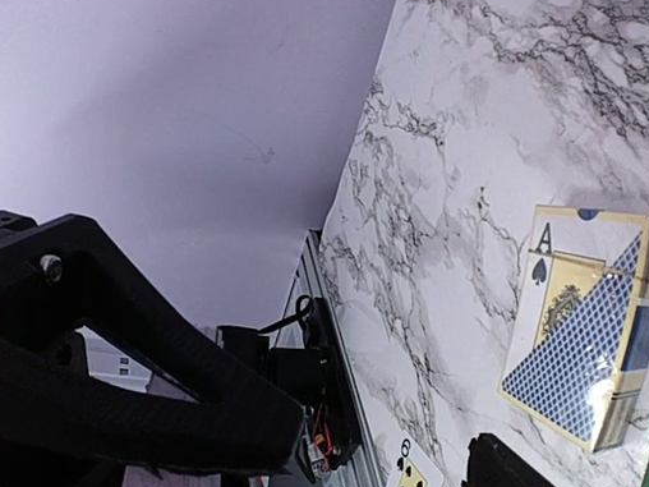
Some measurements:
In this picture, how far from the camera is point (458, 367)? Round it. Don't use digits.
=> twenty-six centimetres
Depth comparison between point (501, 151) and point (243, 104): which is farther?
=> point (243, 104)
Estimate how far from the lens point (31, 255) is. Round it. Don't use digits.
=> eight centimetres
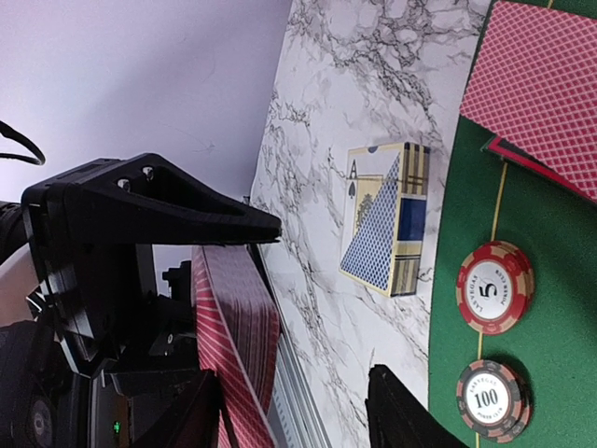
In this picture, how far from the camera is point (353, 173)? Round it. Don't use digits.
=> twenty-two centimetres
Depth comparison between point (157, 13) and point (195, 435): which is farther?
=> point (157, 13)
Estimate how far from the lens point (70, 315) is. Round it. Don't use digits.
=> eleven centimetres
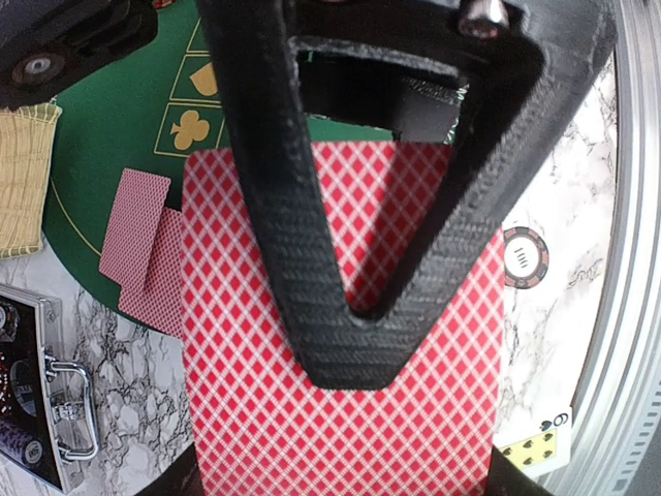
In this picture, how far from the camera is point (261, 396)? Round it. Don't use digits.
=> six centimetres
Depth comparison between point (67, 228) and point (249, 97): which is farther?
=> point (67, 228)
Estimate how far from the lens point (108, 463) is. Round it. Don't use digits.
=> twenty-five centimetres
